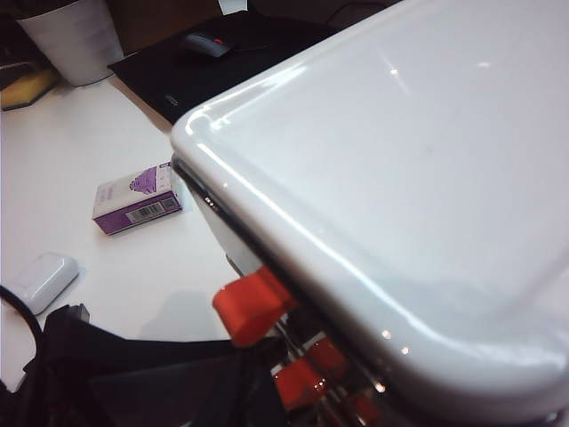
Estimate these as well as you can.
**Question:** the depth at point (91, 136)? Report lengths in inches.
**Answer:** 22.7 in

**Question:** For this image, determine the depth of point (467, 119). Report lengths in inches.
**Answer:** 3.9 in

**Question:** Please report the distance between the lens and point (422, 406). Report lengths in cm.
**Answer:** 6.6 cm

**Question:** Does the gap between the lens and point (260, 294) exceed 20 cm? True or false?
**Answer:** false

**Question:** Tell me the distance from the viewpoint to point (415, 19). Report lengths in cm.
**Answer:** 15.7 cm

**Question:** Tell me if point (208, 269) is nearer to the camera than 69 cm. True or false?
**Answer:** true

